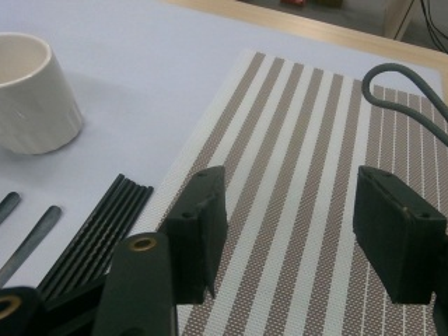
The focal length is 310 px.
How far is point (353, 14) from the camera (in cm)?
185.7
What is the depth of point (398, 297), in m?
0.075
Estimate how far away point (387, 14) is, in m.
1.794
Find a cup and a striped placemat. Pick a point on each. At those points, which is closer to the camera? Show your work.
Cup: at (21, 101), depth ≈ 19.5 cm
Striped placemat: at (290, 129), depth ≈ 27.9 cm
Compare the depths: 19.5 < 27.9
Closer to the camera: cup
